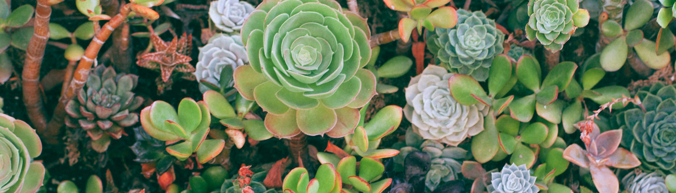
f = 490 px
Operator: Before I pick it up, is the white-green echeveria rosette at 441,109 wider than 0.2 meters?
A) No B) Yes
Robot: A) No
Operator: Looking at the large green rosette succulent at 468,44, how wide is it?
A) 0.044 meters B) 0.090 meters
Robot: B) 0.090 meters
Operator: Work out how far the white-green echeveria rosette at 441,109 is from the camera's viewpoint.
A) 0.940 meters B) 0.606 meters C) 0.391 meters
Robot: B) 0.606 meters
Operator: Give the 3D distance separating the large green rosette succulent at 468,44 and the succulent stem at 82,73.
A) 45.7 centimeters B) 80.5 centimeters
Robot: A) 45.7 centimeters
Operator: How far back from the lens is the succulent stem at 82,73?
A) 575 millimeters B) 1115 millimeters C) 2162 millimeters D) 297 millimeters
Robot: A) 575 millimeters
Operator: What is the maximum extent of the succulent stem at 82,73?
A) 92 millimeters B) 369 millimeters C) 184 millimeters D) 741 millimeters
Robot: C) 184 millimeters
